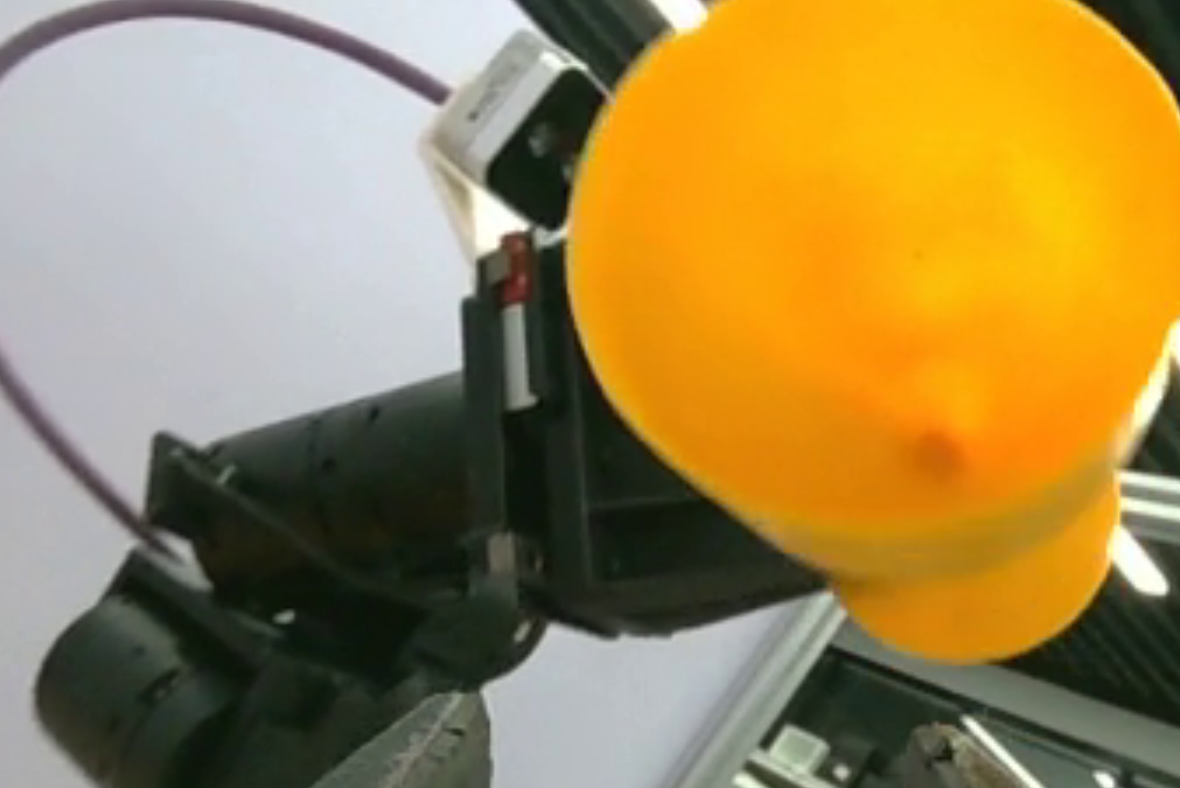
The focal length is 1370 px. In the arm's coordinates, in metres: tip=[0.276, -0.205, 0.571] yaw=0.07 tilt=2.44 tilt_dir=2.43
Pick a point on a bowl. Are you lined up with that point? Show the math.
Bowl: pixel (898, 295)
Spot straight below the gripper: (687, 735)
Error right in the image ≈ -0.006 m (measured in the arm's xy plane; from this camera angle, the point appears right of the landing spot)
Error up in the image ≈ -0.003 m
Image right, in the arm's axes = (cos(yaw), sin(yaw)) = (cos(0.07), sin(0.07)) = (0.998, 0.070)
Image up, in the arm's axes = (-sin(yaw), cos(yaw)) = (-0.070, 0.998)
Move = error right · image right + error up · image up = -0.006 · (0.998, 0.070) + (-0.003) · (-0.070, 0.998) = (-0.006, -0.003) m
Target = tip + move = (0.276, -0.205) + (-0.006, -0.003) = (0.270, -0.208) m
Distance to move = √((-0.006)² + (-0.003)²) = 0.007 m
Lined up (within 0.02 m)? 0.007 < 0.02, so yes
